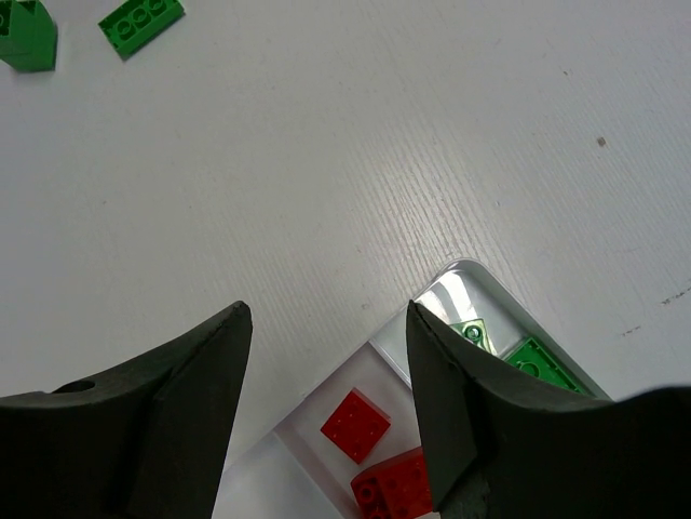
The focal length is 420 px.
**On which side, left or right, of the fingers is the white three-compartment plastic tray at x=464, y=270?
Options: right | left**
right

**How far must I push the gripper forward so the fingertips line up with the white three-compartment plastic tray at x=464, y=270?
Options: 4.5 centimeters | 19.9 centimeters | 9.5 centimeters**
9.5 centimeters

